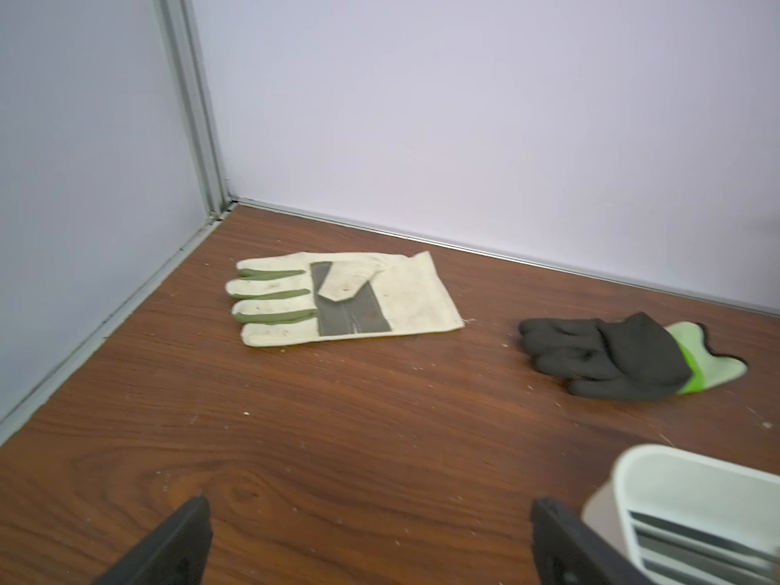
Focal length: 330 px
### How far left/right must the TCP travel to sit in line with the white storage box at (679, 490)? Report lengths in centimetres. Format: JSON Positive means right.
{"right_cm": 22.6}

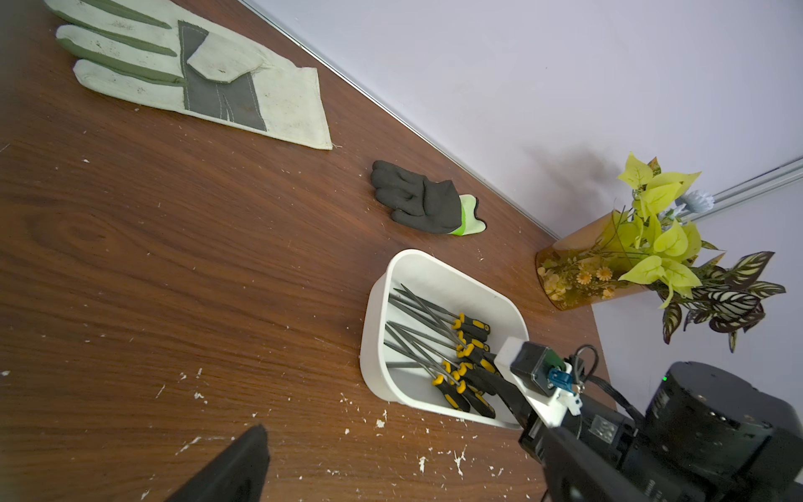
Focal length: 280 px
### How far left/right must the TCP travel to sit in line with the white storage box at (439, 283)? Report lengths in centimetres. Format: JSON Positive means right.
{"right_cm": 5.1}

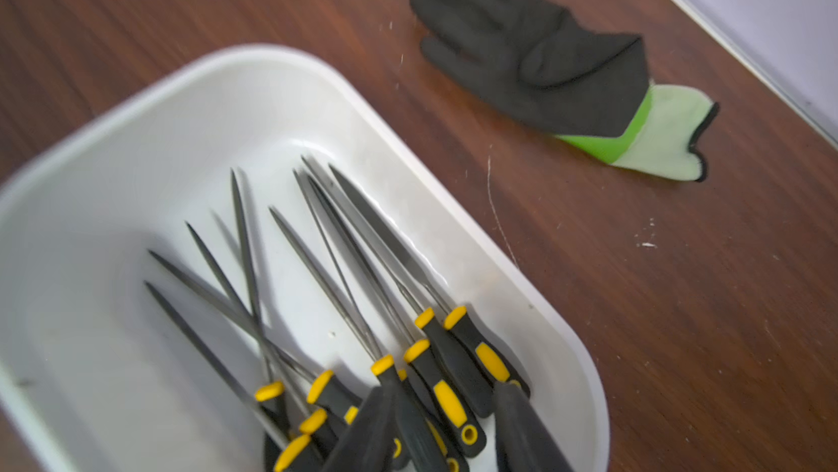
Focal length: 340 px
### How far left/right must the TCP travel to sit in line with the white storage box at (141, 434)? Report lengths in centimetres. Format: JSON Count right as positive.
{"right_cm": -12.4}

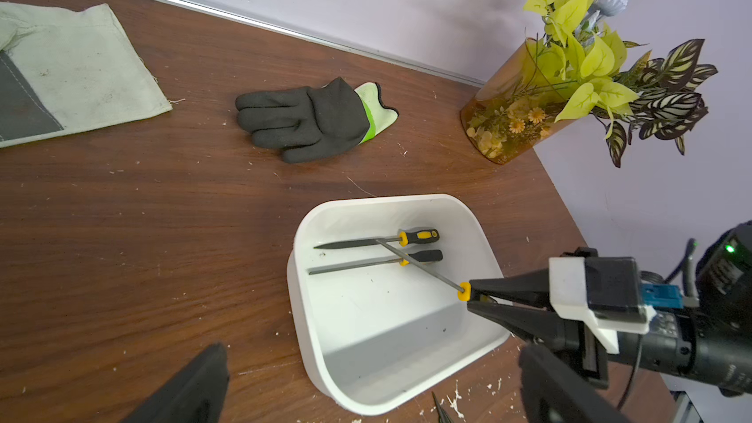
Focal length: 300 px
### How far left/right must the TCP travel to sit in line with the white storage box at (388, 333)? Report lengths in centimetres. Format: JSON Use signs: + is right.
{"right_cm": 2.0}

